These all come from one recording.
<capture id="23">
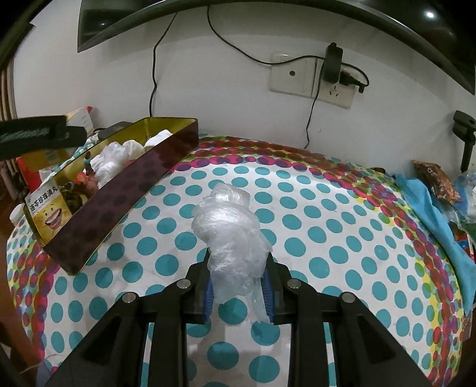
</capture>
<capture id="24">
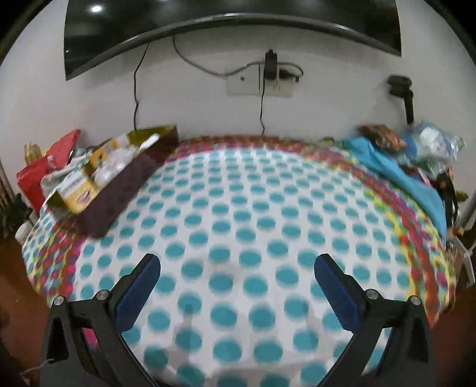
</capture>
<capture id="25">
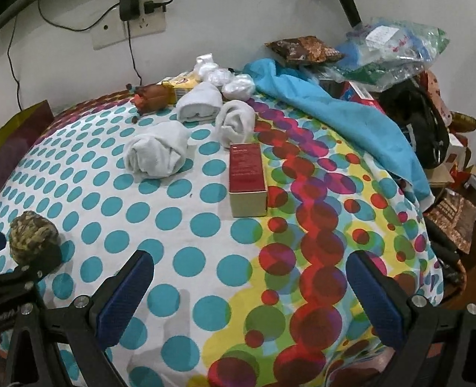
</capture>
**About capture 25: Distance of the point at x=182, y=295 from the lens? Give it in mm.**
About 141 mm.

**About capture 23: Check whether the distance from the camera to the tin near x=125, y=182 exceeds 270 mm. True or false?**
False.

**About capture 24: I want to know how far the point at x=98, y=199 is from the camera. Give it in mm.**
About 200 mm.

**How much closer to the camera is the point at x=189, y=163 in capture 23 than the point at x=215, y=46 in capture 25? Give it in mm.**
99 mm.

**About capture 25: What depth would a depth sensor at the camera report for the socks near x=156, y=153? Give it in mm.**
About 193 mm.

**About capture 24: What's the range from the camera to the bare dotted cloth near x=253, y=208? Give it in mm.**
About 253 mm.

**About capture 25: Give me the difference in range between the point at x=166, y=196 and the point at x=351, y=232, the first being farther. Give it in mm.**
About 40 mm.

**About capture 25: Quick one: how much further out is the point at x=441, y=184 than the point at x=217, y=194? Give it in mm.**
About 78 mm.

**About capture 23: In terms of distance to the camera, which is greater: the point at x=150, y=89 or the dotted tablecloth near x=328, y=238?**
The point at x=150, y=89.

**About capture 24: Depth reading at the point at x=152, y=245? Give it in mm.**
About 205 mm.

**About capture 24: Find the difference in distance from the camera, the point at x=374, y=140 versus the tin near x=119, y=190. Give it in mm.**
About 131 mm.

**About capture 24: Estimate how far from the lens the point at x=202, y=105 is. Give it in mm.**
About 446 mm.

